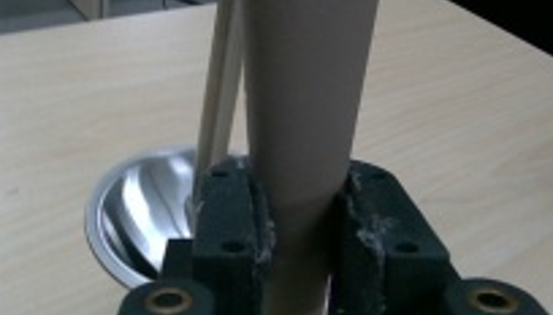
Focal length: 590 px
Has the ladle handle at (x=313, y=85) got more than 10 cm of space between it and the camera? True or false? False
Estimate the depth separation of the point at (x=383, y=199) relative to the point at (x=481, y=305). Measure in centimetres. 2.2 cm
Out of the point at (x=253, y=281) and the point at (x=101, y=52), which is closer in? The point at (x=253, y=281)
